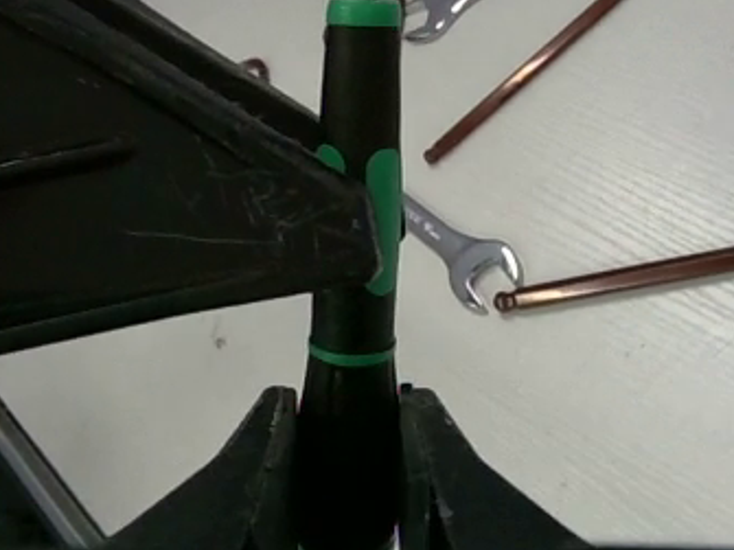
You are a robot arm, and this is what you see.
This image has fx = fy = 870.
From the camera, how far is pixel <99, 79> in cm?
~11.4 centimeters
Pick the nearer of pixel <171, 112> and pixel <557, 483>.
pixel <171, 112>
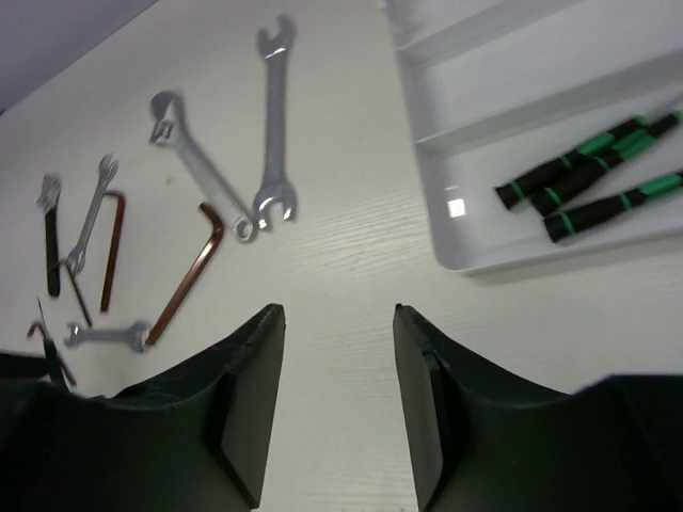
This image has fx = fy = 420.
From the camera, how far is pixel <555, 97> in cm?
~28.1 centimeters
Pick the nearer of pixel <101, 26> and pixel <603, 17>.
pixel <603, 17>
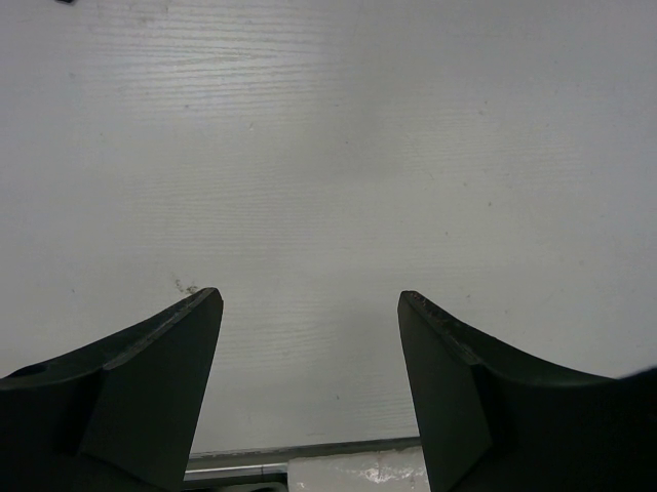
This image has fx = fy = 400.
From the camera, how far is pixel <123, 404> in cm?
~7.9 centimeters
